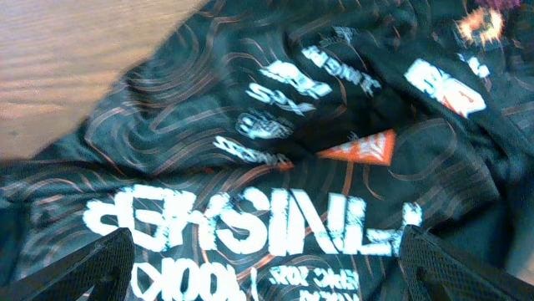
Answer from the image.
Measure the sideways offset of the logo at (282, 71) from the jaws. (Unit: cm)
right: 1.6

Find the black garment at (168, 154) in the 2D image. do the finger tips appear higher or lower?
lower

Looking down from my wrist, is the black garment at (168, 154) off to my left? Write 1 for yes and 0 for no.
1

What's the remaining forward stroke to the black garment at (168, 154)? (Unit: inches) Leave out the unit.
6.0

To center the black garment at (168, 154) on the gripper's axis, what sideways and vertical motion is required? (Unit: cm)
left: 9.0; down: 3.7

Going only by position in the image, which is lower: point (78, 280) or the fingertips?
point (78, 280)

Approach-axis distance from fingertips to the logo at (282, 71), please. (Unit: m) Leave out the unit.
0.193

